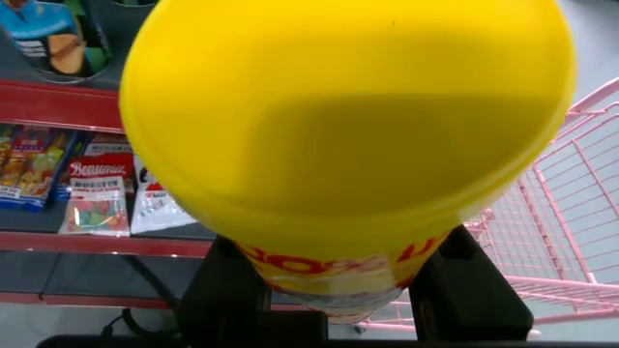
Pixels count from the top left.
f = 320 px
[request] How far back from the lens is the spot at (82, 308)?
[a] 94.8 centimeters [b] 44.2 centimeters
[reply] [a] 94.8 centimeters
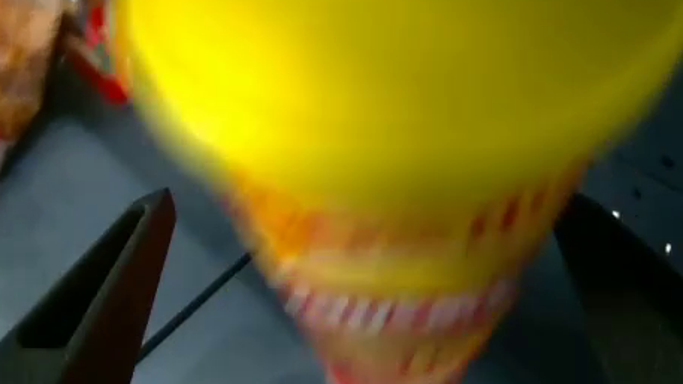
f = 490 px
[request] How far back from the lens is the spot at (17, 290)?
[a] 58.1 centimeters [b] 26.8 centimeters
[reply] [b] 26.8 centimeters
